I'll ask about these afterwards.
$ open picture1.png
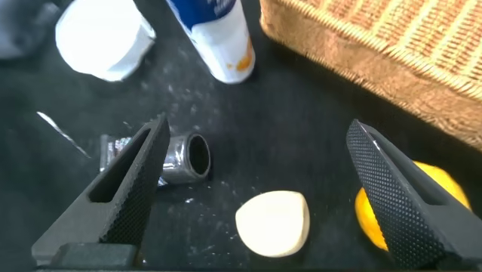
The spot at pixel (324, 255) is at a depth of 8.4 in.
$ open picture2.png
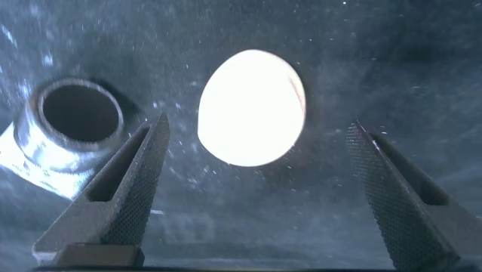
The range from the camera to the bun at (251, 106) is 4.5 in.
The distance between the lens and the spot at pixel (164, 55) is 5.4 in.
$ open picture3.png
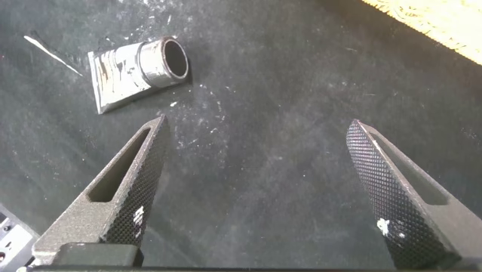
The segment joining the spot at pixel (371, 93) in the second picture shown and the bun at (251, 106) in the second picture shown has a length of 3.0 in.
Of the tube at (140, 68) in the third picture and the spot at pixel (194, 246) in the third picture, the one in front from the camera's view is the tube at (140, 68) in the third picture.
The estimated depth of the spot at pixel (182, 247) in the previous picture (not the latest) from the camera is 10.0 in.
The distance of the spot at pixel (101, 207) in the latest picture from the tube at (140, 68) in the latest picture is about 7.9 in.
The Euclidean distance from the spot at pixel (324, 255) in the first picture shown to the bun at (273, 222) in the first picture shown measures 2.4 in.
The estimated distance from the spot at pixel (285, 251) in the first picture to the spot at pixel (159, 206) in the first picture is 5.4 in.
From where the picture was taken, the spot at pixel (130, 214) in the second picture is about 3.2 in away.
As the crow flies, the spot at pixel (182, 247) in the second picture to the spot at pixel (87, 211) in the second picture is 8.0 in.
